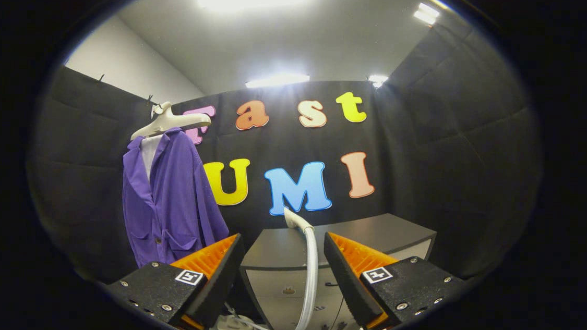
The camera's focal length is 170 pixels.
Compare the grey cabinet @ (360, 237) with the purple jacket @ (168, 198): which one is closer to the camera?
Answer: the purple jacket
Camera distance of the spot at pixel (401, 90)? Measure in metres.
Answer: about 0.73 m
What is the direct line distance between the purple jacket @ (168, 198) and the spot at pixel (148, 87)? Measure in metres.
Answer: about 2.09 m
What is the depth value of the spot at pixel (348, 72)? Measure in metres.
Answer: about 2.67 m
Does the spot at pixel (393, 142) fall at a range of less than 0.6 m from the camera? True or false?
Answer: false
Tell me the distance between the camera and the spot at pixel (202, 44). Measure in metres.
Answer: about 1.54 m
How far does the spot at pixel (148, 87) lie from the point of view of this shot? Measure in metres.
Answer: about 1.30 m
